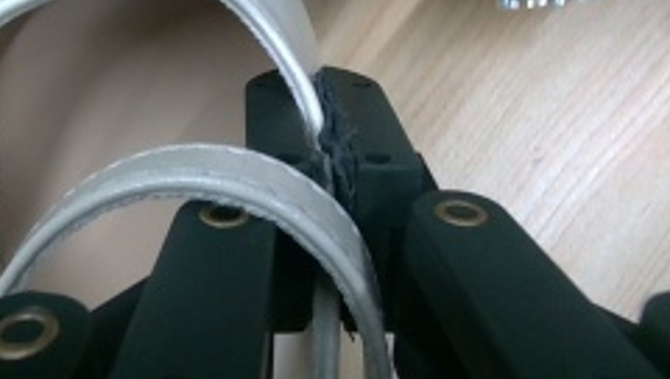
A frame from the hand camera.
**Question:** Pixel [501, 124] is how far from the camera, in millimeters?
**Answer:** Approximately 168 millimeters.

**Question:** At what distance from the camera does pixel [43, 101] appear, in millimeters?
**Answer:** 156 millimeters, roughly.

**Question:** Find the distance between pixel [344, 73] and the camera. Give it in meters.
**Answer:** That's 0.125 meters.

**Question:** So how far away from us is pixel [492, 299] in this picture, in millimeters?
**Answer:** 66 millimeters or so.

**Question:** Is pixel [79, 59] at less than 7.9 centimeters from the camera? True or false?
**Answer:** false

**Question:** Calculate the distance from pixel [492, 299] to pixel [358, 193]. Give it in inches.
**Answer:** I get 1.1 inches.

